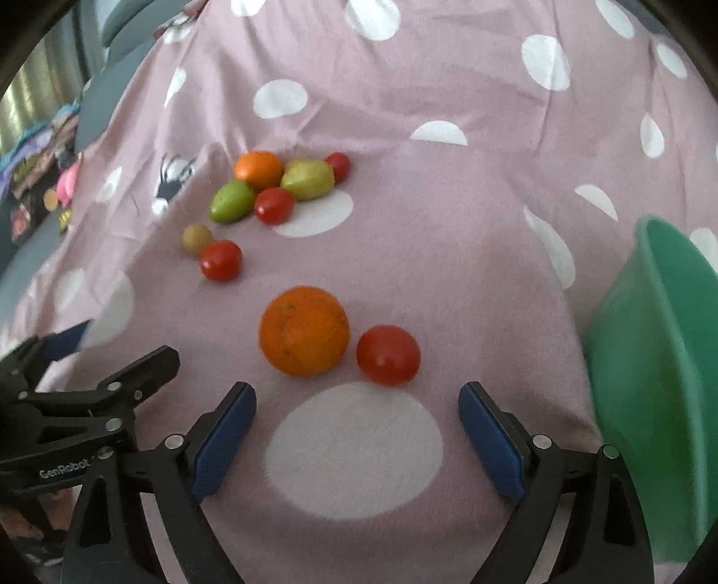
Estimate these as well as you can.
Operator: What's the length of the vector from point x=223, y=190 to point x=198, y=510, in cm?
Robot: 22.5 cm
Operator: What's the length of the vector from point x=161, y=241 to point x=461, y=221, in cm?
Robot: 23.4 cm
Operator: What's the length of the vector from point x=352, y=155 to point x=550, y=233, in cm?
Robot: 18.8 cm
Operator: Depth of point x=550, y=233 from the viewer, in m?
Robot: 0.171 m
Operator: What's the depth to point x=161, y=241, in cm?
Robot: 17.8 cm
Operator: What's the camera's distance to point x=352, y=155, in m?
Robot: 0.234 m
